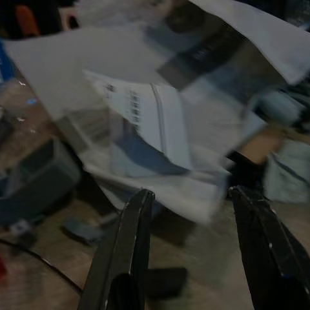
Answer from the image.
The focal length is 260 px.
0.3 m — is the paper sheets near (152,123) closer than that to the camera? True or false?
True.
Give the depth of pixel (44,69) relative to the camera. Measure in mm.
It's 241 mm away.
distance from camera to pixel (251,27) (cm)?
22.3 cm.
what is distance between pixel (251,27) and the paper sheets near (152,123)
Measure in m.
Looks like 0.123 m.
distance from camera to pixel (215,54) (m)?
0.269 m from the camera.
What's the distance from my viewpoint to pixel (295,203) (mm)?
It's roughly 225 mm from the lens.
